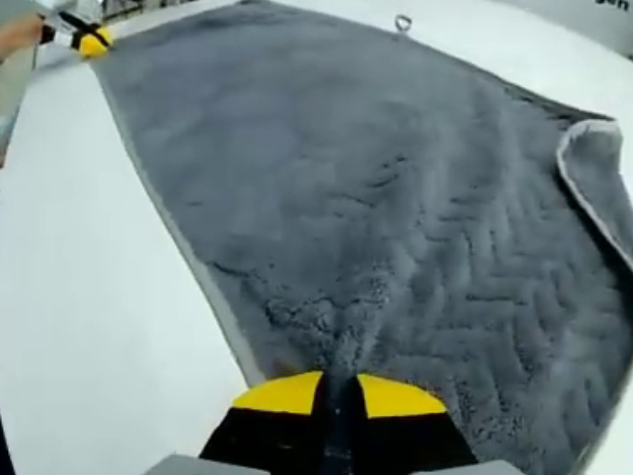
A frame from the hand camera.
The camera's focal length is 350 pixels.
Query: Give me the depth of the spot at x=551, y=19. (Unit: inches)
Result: approx. 69.4 in
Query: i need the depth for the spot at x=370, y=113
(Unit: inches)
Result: approx. 9.6 in
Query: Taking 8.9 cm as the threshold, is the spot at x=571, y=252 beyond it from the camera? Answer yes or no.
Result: yes
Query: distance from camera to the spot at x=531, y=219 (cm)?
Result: approx. 17.2 cm
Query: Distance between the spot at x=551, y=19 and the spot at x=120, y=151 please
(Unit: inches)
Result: approx. 110.3 in
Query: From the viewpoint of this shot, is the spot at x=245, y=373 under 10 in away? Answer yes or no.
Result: yes
